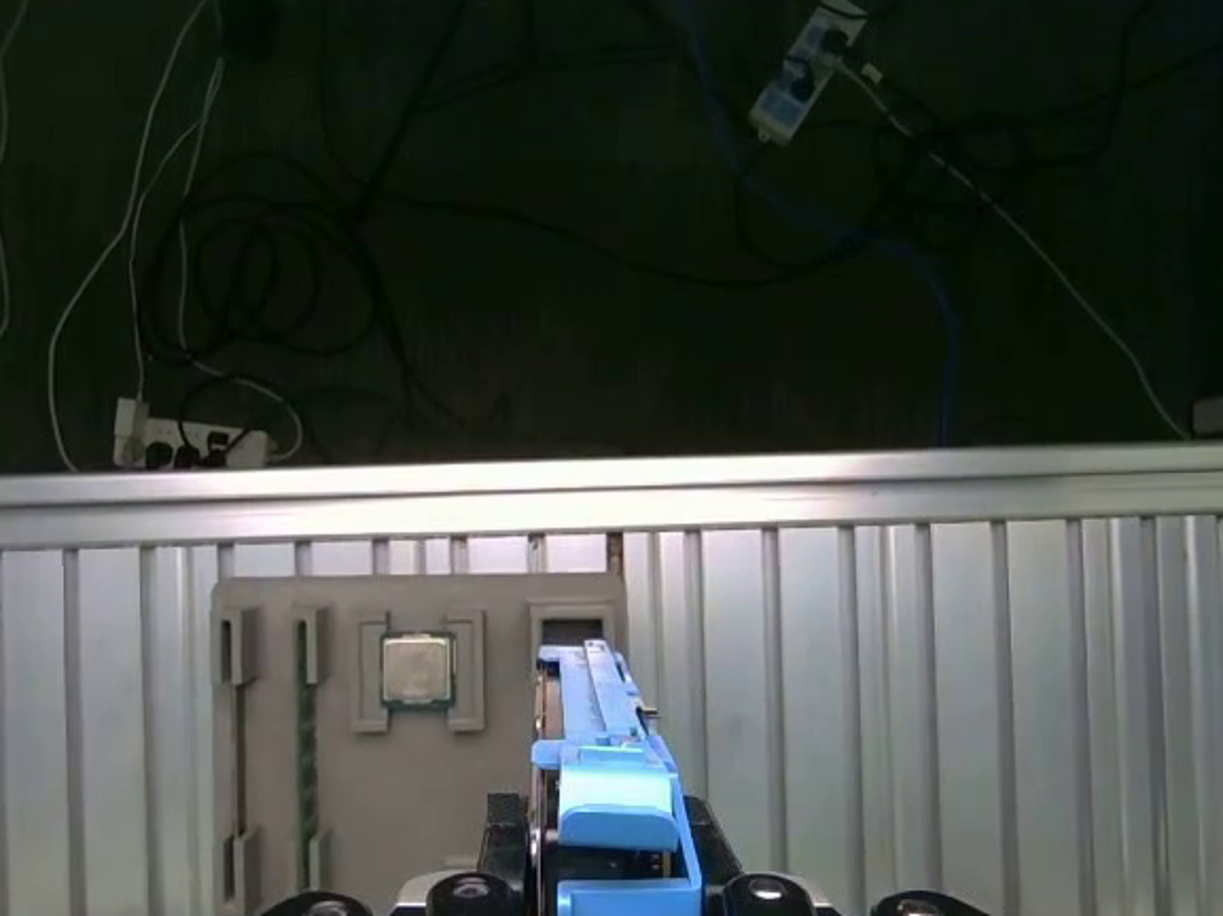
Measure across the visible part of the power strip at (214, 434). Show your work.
Actual span ~ 21.9 cm
Edge pixels: (115, 434), (268, 434)
Span in the image = 268 - 115 = 153 px
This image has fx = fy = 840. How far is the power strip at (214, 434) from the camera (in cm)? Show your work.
Distance = focal length * actual span / span in the image = 840 * 21.9 / 153 = 120.2 cm
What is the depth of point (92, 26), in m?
1.294
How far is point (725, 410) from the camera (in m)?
1.287
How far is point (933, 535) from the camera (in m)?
0.434
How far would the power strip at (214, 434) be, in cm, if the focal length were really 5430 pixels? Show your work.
Distance = focal length * actual span / span in the image = 5430 * 21.9 / 153 = 777.2 cm
